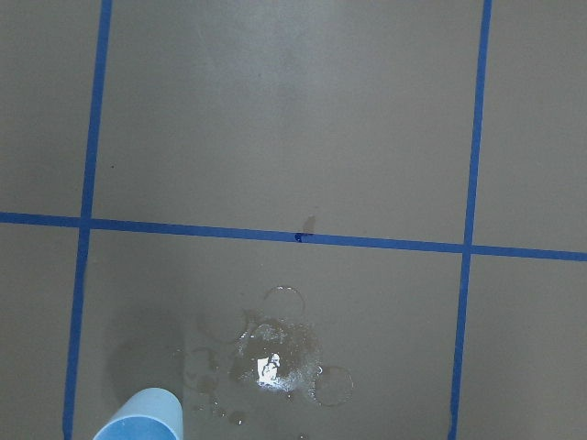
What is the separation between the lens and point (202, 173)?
42.7 cm

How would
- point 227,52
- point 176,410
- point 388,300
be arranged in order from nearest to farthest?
point 176,410, point 227,52, point 388,300

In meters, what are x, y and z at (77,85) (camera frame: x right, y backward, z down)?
(-0.210, -0.410, -0.129)

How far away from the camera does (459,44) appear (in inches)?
18.31

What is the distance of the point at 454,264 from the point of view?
468 millimetres

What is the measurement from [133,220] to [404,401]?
0.345 metres

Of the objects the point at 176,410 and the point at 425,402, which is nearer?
the point at 176,410

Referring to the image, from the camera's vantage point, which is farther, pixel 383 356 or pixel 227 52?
pixel 383 356

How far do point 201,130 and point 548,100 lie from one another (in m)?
0.390

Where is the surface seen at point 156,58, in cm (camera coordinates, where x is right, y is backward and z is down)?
(-13.6, -42.0, -15.9)

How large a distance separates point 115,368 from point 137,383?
2.6 centimetres

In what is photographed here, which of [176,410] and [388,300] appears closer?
[176,410]

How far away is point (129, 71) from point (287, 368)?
1.117ft

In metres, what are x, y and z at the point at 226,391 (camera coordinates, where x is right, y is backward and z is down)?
(-0.070, -0.434, 0.178)

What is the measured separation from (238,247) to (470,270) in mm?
258

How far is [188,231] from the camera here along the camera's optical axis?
1.398 feet

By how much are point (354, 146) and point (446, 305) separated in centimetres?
20.3

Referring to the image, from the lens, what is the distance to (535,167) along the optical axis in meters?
0.480

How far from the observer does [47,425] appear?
0.409 metres

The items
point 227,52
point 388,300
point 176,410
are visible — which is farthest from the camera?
point 388,300

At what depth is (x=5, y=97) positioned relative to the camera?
1.313 feet

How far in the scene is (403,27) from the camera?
0.456 meters

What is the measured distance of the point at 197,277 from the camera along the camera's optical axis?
0.428m
